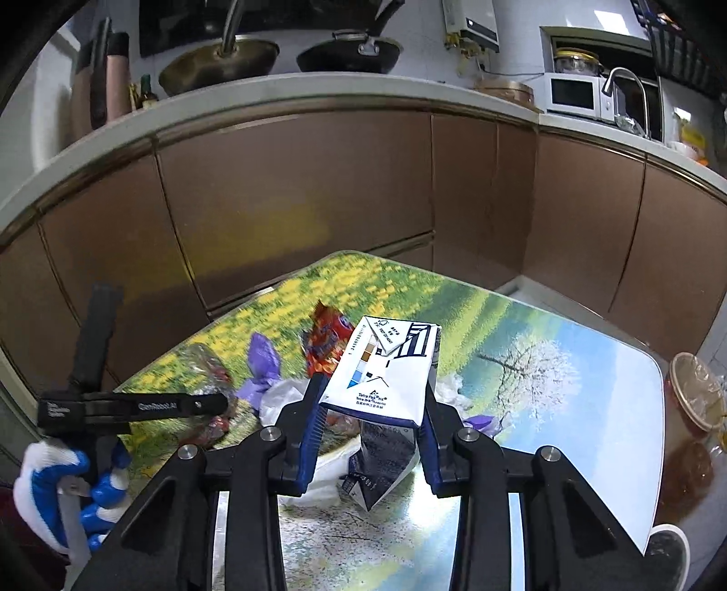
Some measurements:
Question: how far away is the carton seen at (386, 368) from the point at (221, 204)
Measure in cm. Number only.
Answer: 43.0

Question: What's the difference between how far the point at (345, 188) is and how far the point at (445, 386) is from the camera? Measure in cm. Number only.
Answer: 27.4

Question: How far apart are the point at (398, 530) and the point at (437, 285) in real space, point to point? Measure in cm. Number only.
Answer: 33.1

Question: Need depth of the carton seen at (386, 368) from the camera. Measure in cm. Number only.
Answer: 10.9

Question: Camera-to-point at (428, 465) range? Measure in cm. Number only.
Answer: 7.8

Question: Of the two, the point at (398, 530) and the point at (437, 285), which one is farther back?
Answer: point at (437, 285)

